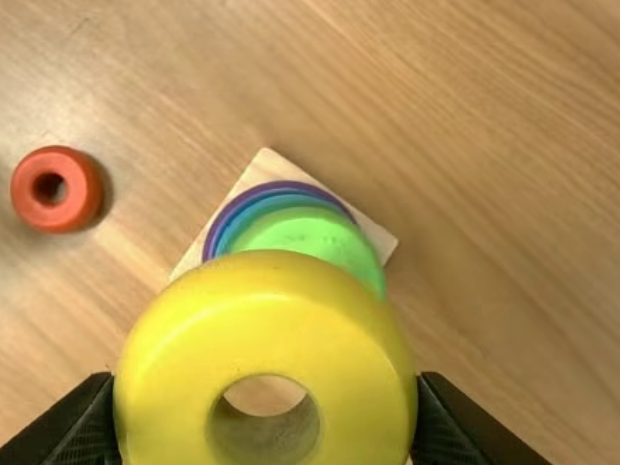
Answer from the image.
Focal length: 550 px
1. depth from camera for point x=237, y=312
7.7 centimeters
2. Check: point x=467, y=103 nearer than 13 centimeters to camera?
No
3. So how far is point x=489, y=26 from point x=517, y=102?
4.4 centimeters
